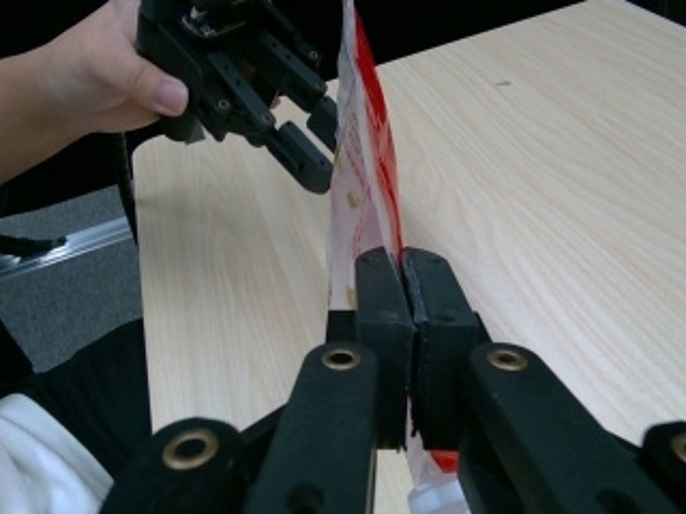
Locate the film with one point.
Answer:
(369, 161)

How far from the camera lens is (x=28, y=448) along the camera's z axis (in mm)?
317

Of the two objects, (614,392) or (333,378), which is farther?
(614,392)

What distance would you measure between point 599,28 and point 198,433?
0.611 metres

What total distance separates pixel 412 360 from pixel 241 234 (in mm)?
317

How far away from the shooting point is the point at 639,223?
32.6cm

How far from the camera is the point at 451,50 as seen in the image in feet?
1.725

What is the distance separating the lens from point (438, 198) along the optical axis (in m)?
0.374

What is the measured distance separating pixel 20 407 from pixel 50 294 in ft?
3.264

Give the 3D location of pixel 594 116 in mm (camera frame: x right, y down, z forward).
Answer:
(227, -127, 410)

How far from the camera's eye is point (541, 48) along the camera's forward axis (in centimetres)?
49.9

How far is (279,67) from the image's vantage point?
0.267m

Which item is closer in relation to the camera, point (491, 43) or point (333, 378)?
point (333, 378)

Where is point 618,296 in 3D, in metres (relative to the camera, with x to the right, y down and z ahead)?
(0.176, 0.025, 0.291)

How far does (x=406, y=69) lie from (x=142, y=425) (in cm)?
43.3

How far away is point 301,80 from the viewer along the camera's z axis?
0.266m

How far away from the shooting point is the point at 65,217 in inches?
54.48

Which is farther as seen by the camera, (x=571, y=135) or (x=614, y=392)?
(x=571, y=135)
